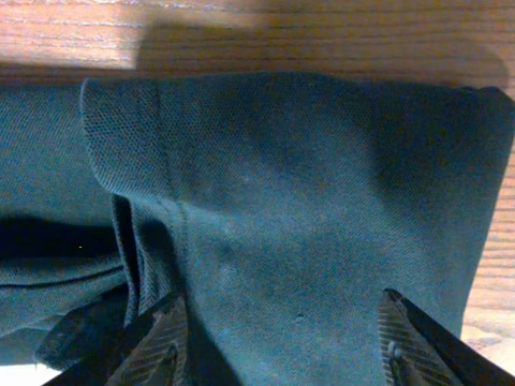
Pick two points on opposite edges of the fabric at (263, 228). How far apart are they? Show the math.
Real size ≈ 17.4 cm
Edges: (67, 228), (487, 228)
Size in the image = 487 - 67 = 420 px
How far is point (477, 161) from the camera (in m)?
0.12
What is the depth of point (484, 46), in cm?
13.1
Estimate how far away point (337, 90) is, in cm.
11.3
